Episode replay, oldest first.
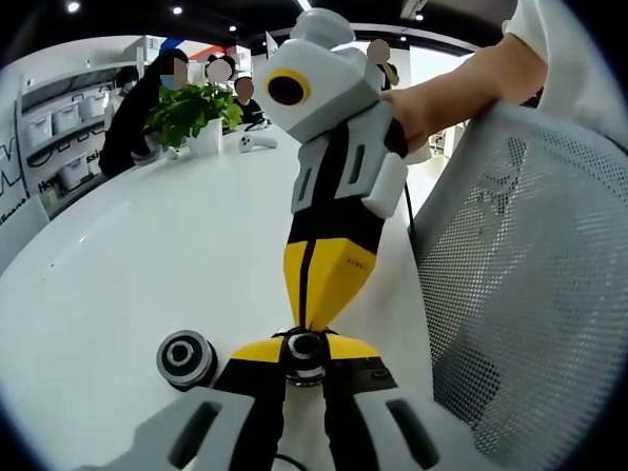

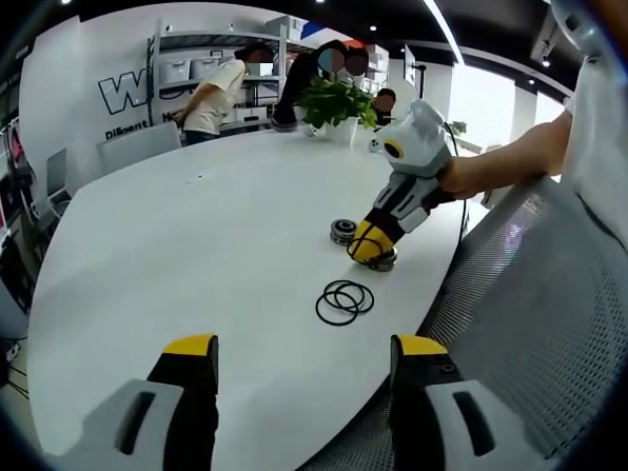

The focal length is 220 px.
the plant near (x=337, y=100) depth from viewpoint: 30.9 inches
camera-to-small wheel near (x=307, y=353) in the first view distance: 4.6 inches
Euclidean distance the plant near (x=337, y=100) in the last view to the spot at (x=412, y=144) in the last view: 28.8 inches
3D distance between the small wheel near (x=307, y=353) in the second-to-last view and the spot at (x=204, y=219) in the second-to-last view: 9.9 inches
